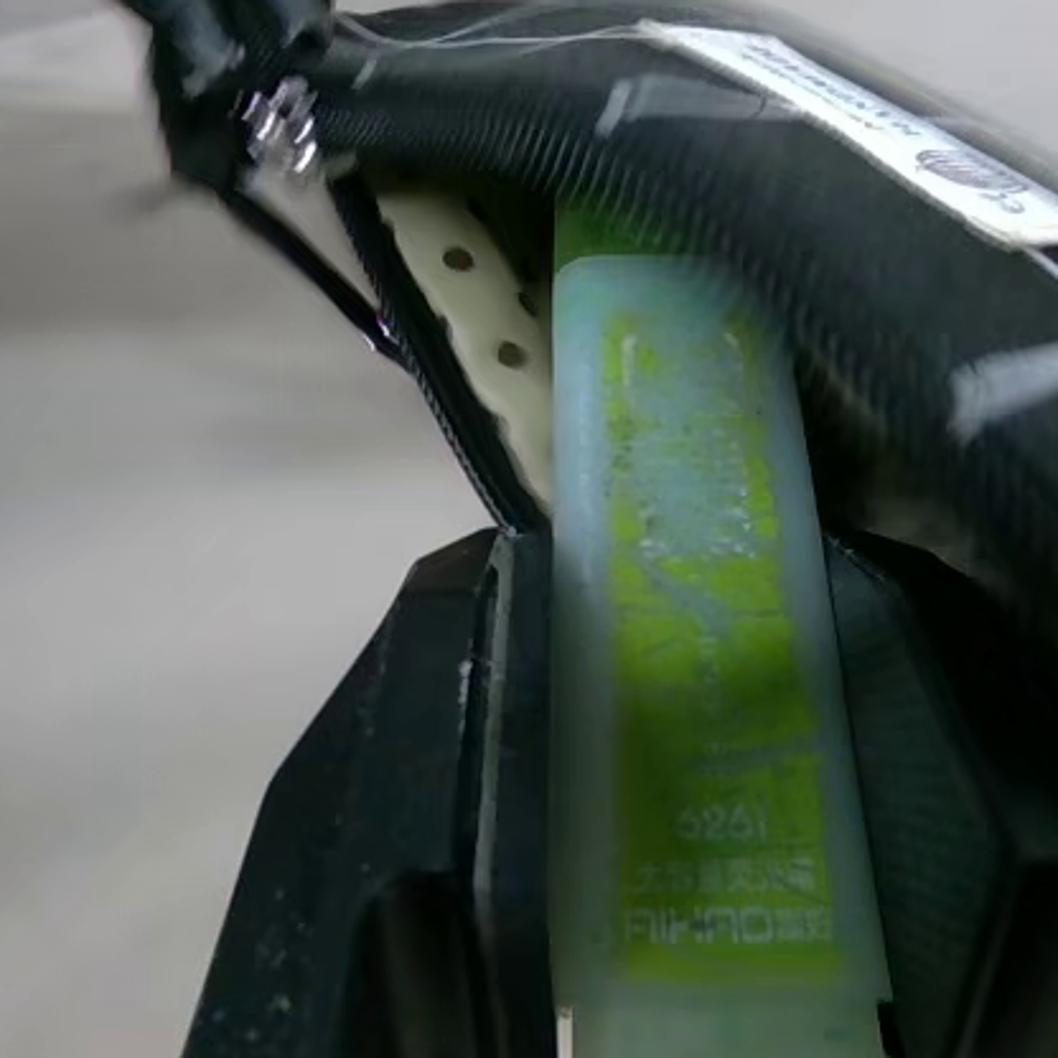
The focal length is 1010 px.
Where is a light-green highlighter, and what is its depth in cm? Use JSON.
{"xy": [695, 611], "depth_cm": 8.1}
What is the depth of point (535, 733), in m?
0.070
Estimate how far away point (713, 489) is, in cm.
8.7
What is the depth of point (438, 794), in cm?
6.1
